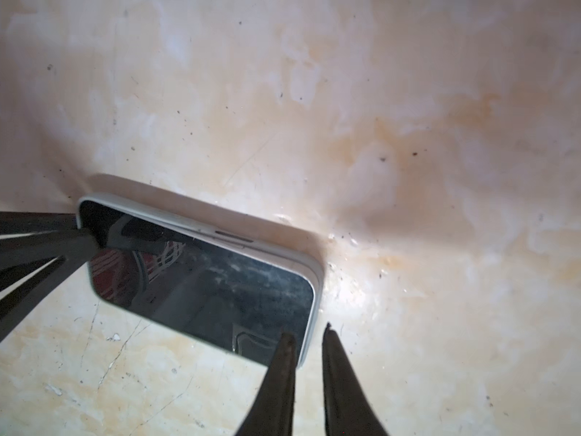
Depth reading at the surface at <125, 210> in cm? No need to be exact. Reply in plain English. Looks like 15 centimetres.
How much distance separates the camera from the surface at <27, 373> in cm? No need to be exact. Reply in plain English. Close to 25 centimetres.
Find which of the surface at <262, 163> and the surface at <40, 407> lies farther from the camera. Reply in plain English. The farther one is the surface at <40, 407>.
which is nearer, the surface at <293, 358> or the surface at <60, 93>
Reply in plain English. I'd say the surface at <293, 358>.
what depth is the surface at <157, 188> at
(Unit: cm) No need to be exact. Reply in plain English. Maybe 15 centimetres.
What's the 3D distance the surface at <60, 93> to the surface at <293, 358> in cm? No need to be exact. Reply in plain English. Straight line: 18 centimetres.
